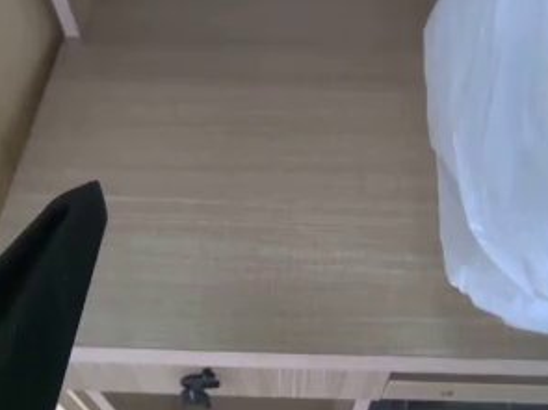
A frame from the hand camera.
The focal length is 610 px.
In camera coordinates, pixel 322,184 has a depth of 0.495 metres.
The distance between the lens and pixel 23,0 is 0.538 metres.
Along the camera's viewing axis, pixel 329,255 is 0.456 metres out.
Pixel 119,110 sits 0.543 metres from the camera.
Pixel 12,386 and pixel 121,396 differ in depth, and the closer of them is pixel 12,386.
Between pixel 23,0 and pixel 329,255, the distance is 0.345 metres.
In camera coordinates, pixel 405,112 has a depth of 0.545 metres.
Pixel 121,396 and pixel 322,184 sit about 0.364 metres from each other.
